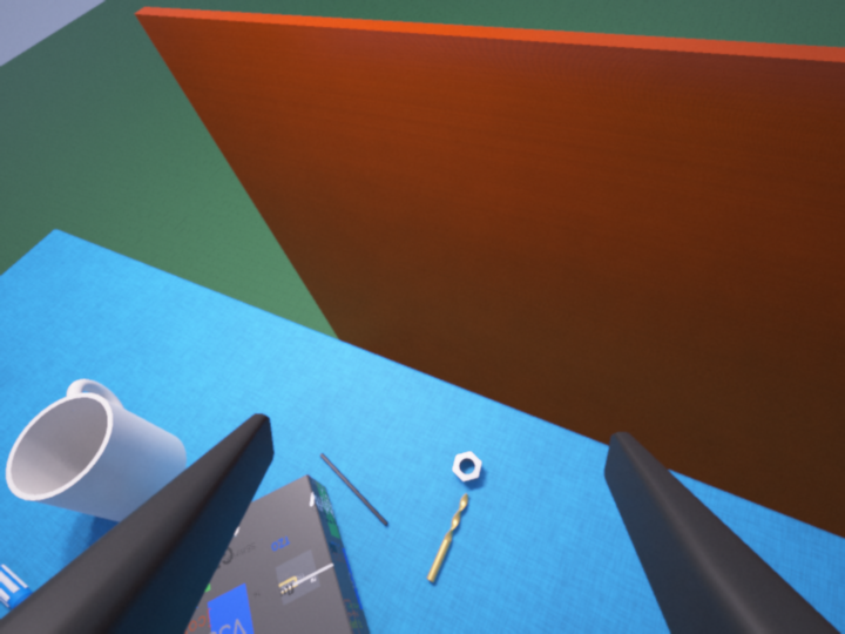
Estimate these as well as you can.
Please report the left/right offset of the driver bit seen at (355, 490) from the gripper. Estimate: 2.6 in left.
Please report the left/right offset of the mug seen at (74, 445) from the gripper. Estimate: 11.6 in left.
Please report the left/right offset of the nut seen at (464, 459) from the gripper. Estimate: 0.7 in right.
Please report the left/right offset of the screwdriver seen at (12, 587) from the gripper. Estimate: 12.6 in left.
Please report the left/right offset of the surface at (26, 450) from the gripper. Estimate: 11.8 in left.
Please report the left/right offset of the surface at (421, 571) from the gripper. Estimate: 0.4 in left.
